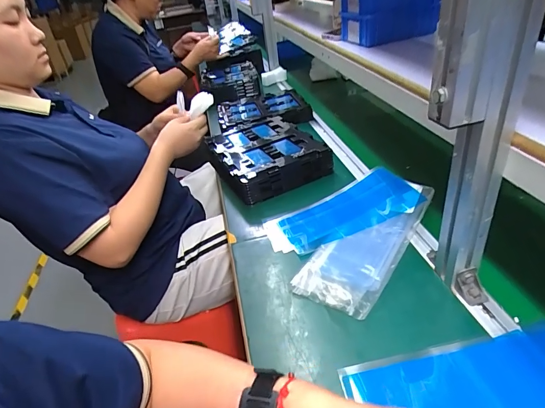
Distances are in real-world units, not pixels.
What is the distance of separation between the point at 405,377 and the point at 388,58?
69.6 cm

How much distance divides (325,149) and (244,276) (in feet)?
1.101

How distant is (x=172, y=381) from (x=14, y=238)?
2.205m

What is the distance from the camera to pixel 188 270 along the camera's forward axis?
763mm

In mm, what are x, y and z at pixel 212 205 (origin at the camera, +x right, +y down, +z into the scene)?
(-176, 5, 1028)

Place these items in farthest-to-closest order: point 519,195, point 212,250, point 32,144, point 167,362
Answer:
point 212,250, point 519,195, point 32,144, point 167,362

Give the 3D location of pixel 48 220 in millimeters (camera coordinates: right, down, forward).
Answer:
(-362, 26, 570)

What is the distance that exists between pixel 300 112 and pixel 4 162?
0.726 metres

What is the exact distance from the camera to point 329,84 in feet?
4.393

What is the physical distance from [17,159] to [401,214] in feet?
2.070

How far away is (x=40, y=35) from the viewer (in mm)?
611

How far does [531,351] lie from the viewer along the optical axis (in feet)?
1.356

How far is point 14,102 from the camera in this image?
618 mm

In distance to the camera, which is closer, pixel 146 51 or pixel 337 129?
pixel 337 129

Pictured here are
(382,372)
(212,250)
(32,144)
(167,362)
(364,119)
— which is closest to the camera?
(167,362)

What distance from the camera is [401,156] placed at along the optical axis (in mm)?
1033

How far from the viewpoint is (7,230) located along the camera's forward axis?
2.024 meters

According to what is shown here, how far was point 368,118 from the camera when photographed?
41.79 inches

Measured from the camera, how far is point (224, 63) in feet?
4.381

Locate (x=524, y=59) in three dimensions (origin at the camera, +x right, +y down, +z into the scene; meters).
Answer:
(0.241, -0.138, 0.338)

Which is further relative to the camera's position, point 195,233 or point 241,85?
point 241,85

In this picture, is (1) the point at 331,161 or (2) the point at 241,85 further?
(2) the point at 241,85

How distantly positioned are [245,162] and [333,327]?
0.412m
